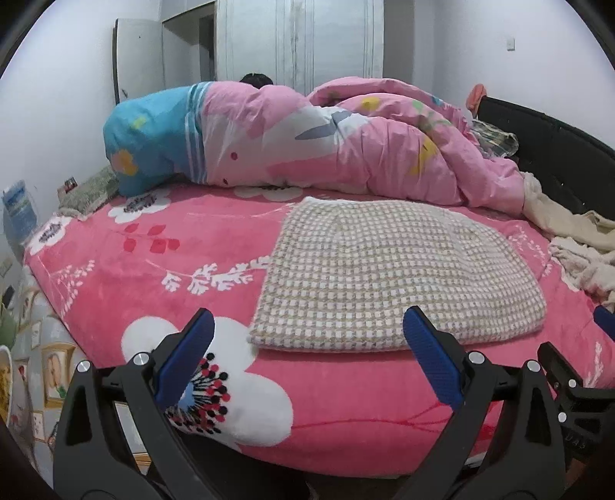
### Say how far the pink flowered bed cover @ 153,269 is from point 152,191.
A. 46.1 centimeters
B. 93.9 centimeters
A. 46.1 centimeters

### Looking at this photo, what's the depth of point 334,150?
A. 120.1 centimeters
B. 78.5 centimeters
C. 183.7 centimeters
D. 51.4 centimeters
D. 51.4 centimeters

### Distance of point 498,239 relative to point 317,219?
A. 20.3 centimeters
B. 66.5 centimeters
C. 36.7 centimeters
C. 36.7 centimeters

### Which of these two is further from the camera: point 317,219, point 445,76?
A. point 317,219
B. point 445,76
B. point 445,76

